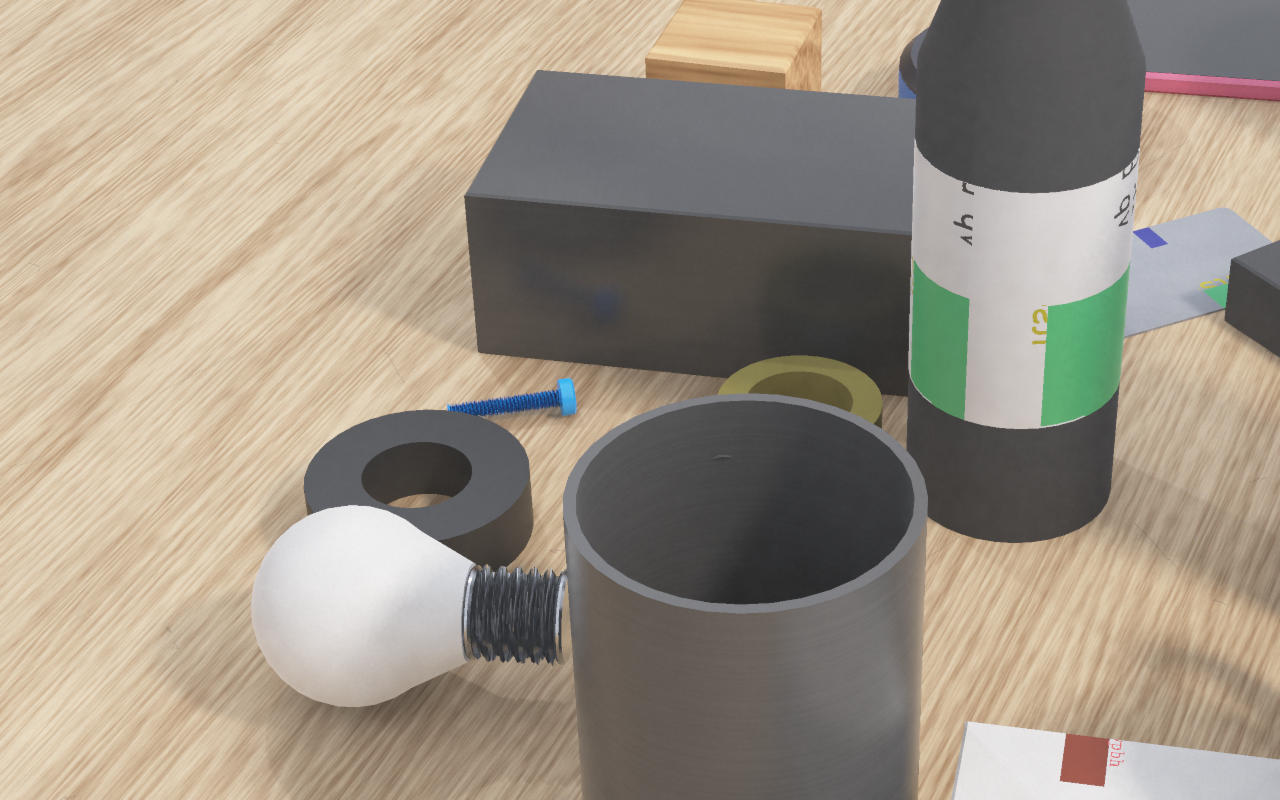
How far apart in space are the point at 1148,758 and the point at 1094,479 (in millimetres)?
145

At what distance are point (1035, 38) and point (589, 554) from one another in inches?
7.31

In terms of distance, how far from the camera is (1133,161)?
67.3 cm

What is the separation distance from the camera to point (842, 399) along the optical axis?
76.5 cm

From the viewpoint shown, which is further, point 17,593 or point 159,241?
point 159,241

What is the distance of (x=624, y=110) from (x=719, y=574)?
0.757ft

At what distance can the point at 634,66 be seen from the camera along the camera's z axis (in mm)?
977

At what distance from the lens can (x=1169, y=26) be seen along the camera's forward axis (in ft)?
3.18

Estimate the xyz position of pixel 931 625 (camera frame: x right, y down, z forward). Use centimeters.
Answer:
(8.0, 6.2, 69.7)

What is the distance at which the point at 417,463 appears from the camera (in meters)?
0.75

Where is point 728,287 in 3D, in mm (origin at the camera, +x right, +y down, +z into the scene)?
(27, -34, 779)

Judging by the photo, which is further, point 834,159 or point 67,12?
point 67,12

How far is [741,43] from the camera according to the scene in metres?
0.88

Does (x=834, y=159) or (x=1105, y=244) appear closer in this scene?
(x=1105, y=244)

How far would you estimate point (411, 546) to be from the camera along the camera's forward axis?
2.160 ft

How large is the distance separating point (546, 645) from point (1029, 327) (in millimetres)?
156

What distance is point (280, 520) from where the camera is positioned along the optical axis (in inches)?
29.43
